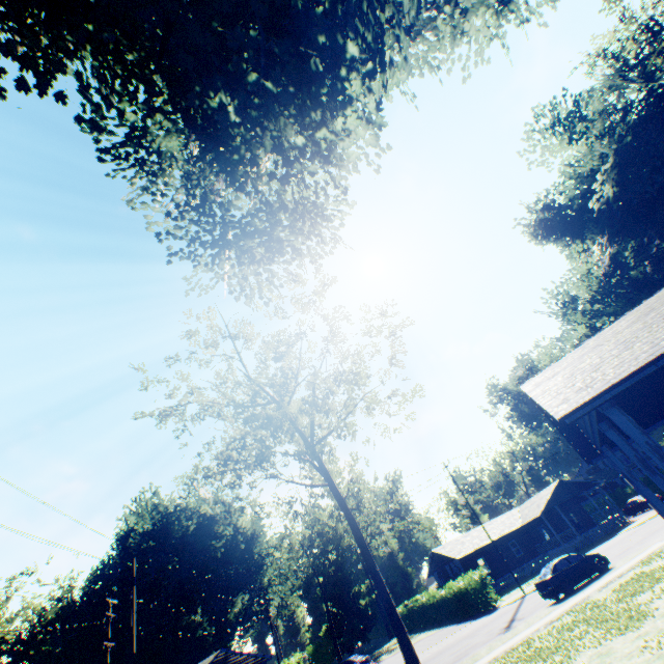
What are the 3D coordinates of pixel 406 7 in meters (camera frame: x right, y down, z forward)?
(2.54, -11.10, 11.37)

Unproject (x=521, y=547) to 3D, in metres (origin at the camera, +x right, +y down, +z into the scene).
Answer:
(23.60, 26.83, 41.38)

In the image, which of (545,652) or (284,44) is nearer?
(284,44)

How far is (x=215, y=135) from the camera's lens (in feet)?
51.4

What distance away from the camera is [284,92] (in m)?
11.7

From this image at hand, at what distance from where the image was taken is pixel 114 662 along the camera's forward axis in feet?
128

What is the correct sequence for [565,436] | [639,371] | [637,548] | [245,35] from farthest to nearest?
[637,548]
[565,436]
[245,35]
[639,371]

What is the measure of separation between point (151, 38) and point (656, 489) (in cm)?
6888

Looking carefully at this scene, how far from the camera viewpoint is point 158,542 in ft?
155

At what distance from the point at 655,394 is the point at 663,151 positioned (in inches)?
611

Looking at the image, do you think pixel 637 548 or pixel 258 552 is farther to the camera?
pixel 258 552

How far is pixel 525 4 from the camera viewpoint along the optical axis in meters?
14.8

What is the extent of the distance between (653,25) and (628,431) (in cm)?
1766

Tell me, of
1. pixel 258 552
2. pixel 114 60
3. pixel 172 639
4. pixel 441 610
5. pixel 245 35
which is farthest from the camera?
pixel 258 552

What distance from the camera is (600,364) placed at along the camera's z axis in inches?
246

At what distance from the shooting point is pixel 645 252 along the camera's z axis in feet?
59.0

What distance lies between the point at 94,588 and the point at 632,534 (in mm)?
63436

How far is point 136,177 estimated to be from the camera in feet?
61.9

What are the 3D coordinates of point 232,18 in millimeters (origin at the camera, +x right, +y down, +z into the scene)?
(-3852, -12200, 12906)

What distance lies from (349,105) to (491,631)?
3051 centimetres

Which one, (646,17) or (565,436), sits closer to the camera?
(565,436)

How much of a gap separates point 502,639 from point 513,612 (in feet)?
25.5

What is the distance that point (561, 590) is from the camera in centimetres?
1958
